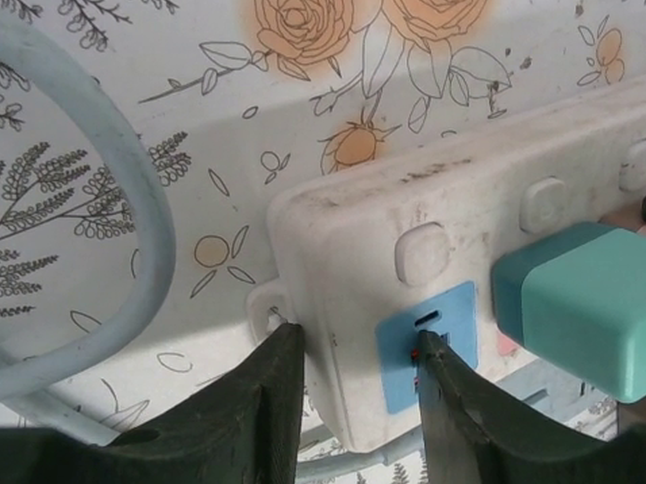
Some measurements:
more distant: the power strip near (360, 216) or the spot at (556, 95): The spot at (556, 95).
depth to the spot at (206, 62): 12.7 centimetres.
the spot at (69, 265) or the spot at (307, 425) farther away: The spot at (307, 425).
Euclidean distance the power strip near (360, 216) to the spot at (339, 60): 4.5 centimetres.
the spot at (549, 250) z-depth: 14.4 centimetres.
